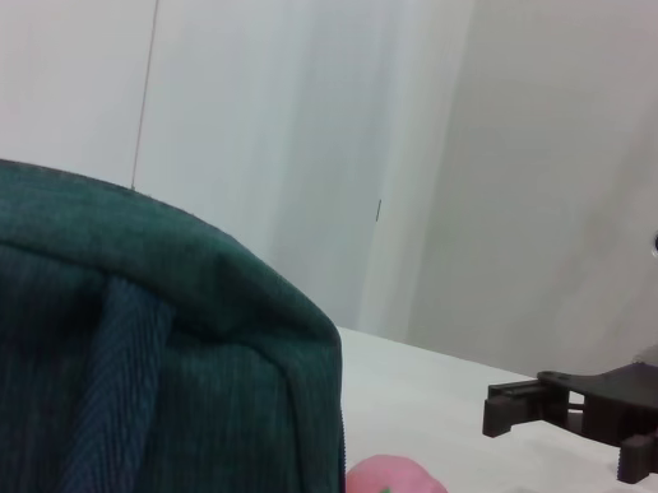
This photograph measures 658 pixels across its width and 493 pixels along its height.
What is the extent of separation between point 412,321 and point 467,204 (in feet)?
0.867

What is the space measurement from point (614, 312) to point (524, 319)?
15.9 centimetres

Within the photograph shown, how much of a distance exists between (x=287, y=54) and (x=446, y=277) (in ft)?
2.473

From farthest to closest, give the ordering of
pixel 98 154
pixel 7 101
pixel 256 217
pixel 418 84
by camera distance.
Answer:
pixel 418 84, pixel 256 217, pixel 98 154, pixel 7 101

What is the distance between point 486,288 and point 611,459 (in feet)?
3.122

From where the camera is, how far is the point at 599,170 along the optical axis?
148.1 cm

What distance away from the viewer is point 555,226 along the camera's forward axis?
150.7 cm

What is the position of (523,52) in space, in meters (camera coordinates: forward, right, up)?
(1.515, 0.371, 0.372)

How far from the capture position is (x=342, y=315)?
4.185 ft

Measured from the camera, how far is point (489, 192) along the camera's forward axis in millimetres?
1543

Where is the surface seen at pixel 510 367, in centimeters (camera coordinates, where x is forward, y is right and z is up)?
(154.0, 35.4, -23.7)

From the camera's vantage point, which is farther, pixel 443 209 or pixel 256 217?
pixel 443 209

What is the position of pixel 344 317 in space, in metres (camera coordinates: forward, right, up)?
(1.289, 0.026, -0.119)

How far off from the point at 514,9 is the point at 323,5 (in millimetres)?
646

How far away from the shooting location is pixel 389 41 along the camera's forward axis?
1216mm

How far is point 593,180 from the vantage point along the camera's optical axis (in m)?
1.486

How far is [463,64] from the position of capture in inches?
61.08

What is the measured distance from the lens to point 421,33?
4.359 ft

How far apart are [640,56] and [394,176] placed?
1.677 feet

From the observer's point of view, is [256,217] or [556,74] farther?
[556,74]

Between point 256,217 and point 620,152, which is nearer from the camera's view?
point 256,217

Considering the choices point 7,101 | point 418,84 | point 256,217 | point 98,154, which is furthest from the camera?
point 418,84

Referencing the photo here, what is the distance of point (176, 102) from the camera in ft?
2.517
